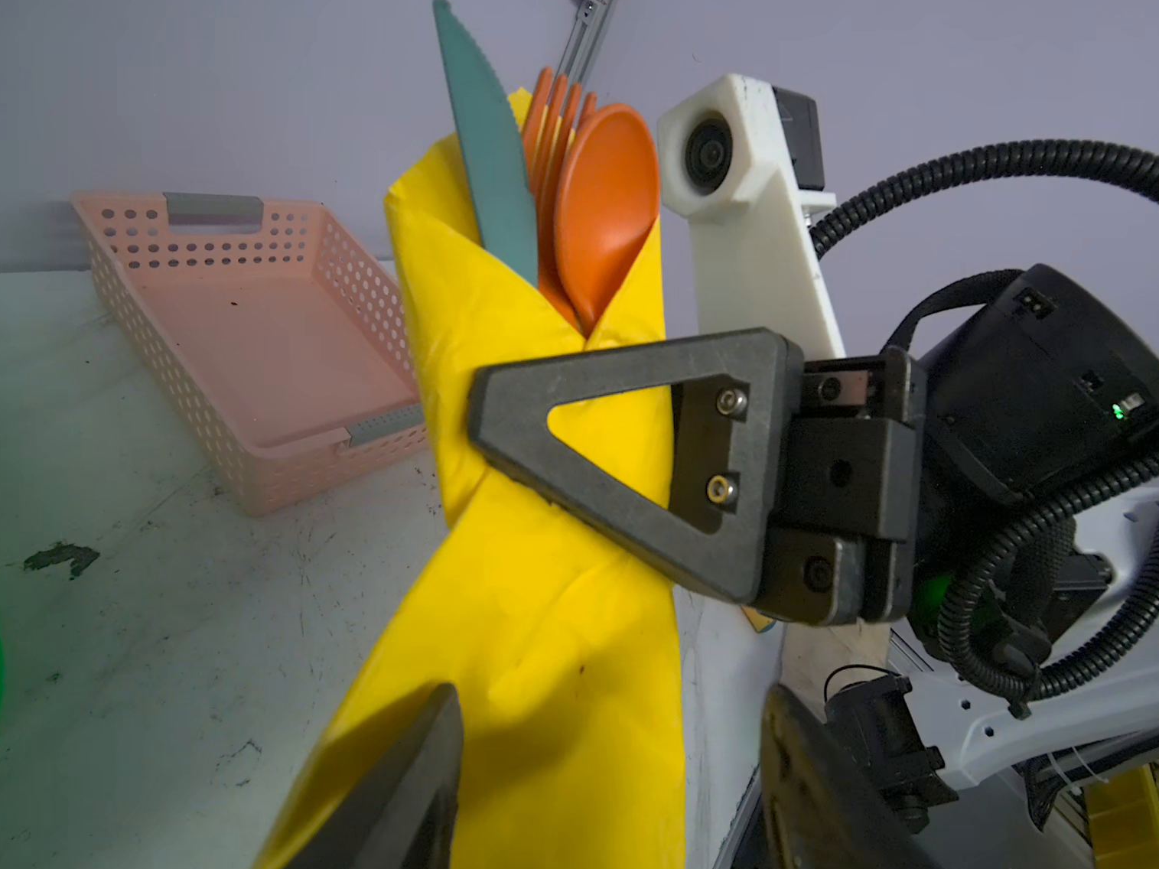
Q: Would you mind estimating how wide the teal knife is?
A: 1.3 cm
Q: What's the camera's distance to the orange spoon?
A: 12.4 cm
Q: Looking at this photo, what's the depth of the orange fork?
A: 11.7 cm
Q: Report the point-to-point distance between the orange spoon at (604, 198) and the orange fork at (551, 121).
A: 1.9 cm
